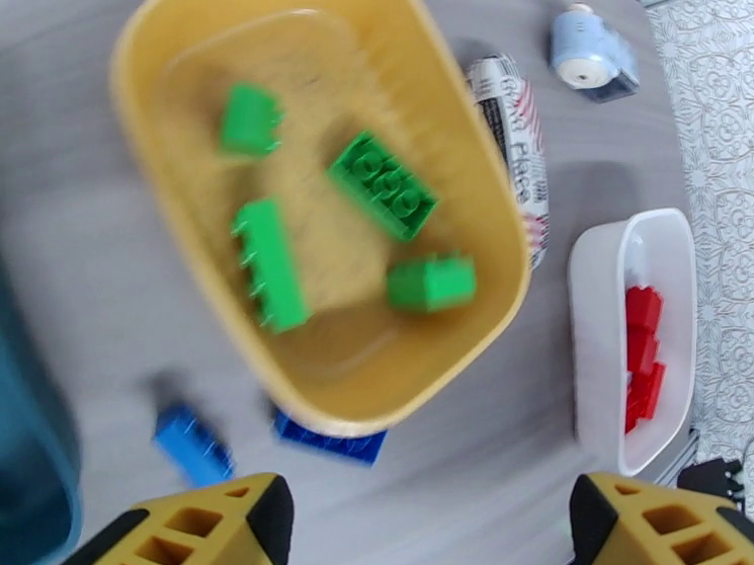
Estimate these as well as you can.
Q: Which way should a virtual pan shift the view, right or left, so that the yellow bin at 506,294 drifts toward the edge?
A: Left.
Q: Stitching this image onto the right end of a panorama, would the white bin at 598,304 sit nearer the stitch line than the far edge?
A: No.
Q: Hooking the yellow bin at 506,294 and towing it leftward across the picture would take it which way, toward the centre or away from the centre?
A: Toward the centre.
